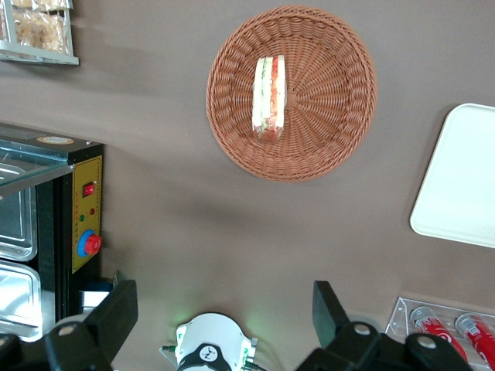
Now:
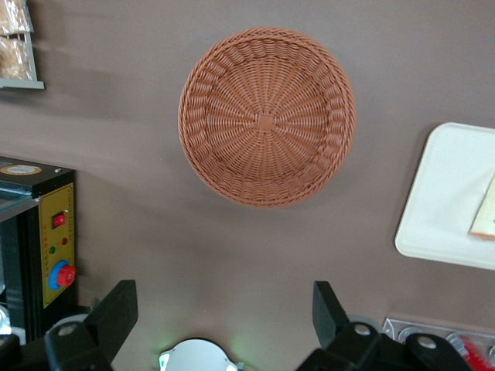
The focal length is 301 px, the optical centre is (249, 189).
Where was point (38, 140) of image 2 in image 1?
[70, 114]
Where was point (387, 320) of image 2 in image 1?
[400, 299]
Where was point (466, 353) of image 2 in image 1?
[477, 332]
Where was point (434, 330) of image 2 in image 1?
[446, 310]
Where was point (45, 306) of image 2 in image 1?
[73, 271]
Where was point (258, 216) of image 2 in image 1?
[278, 192]
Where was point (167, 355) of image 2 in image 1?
[184, 328]
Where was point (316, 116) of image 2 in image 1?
[338, 94]
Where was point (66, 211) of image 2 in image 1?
[95, 182]
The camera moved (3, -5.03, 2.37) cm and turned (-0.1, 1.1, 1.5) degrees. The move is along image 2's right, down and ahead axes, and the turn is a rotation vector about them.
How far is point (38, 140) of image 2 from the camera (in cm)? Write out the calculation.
In image 1: (70, 114)
Lens distortion: small
Without the rotation = (70, 114) rotated by (0.1, -1.1, -1.5) degrees = (60, 117)
Disparity in y = 117 - 140 = -23 px
Pixels from centre = 117 - 189 = -72 px
Depth = (focal length * move down - pixels from centre * move ahead) / disparity = (301 * (-5.03) - (-72) * 2.37) / (-23) = (-1514.03 - (-170.64)) / (-23) = -1343.39 / (-23) = 58.4 cm
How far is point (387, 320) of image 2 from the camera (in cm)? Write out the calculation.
In image 1: (400, 299)
Lens distortion: small
Without the rotation = (400, 299) rotated by (0.1, -1.1, -1.5) degrees = (396, 293)
Disparity in y = 293 - 320 = -27 px
Pixels from centre = 293 - 189 = 104 px
Depth = (focal length * move down - pixels from centre * move ahead) / disparity = (301 * (-5.03) - 104 * 2.37) / (-27) = (-1514.03 - 246.48) / (-27) = -1760.51 / (-27) = 65.2 cm
